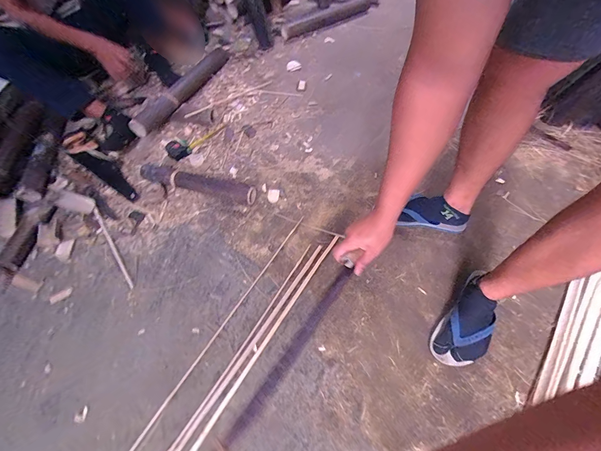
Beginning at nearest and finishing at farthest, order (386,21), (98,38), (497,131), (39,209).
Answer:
(497,131), (39,209), (98,38), (386,21)

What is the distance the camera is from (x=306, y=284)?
836mm

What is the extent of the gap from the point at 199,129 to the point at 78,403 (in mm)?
952

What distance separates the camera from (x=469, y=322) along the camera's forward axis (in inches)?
27.56

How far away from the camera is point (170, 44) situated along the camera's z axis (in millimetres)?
1491

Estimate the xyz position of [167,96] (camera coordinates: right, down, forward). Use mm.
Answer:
(-557, -542, 1207)

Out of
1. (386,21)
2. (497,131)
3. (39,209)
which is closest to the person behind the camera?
(497,131)

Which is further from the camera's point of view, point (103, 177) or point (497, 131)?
point (103, 177)

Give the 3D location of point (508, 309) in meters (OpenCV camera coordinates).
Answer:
(0.560, 0.227, 0.775)

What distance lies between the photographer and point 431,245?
0.882m

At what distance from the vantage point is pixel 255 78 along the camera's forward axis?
52.63 inches

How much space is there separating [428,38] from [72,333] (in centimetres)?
104.9

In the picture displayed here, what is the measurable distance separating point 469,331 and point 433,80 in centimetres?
59.9

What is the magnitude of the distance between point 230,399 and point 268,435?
0.122m

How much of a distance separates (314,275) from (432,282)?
13.16 inches

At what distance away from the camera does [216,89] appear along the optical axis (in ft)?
4.263

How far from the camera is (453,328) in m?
0.715

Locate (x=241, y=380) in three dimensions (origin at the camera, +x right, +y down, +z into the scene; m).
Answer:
(-0.149, 0.389, 0.723)

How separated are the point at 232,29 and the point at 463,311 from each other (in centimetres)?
166.8

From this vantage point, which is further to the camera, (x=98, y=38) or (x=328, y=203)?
(x=98, y=38)

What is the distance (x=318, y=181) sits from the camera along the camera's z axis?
3.352 ft

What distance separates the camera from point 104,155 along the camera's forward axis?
1020 millimetres

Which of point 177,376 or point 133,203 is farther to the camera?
point 133,203
